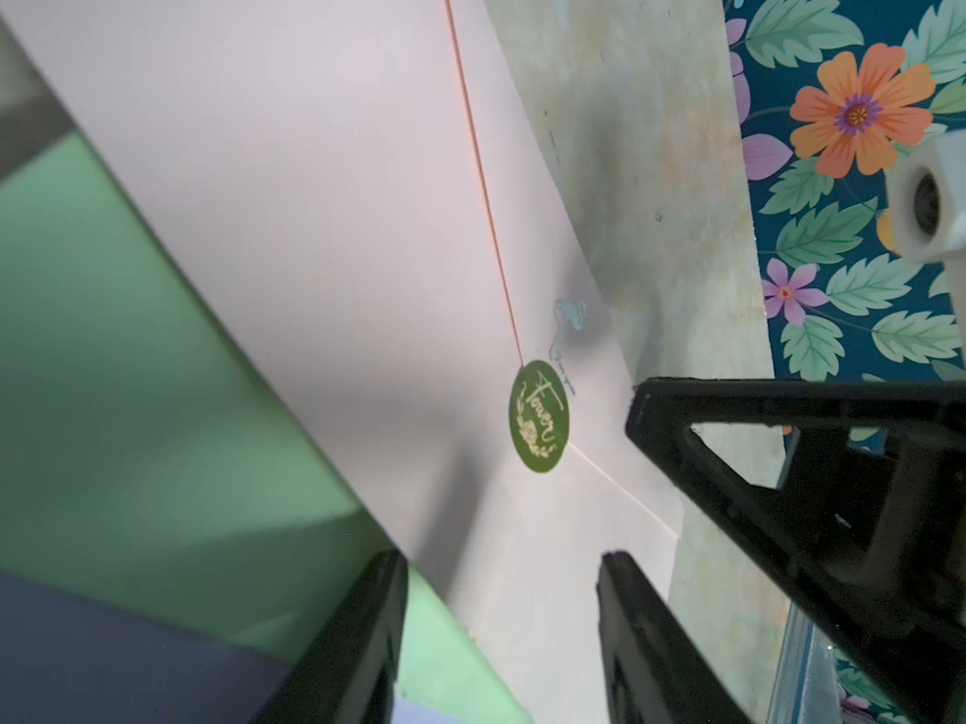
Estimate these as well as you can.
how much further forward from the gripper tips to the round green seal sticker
2.1 inches
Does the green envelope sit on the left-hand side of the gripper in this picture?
yes
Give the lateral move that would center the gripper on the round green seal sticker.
0.3 inches right
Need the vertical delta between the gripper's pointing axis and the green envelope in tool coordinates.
2.1 inches up
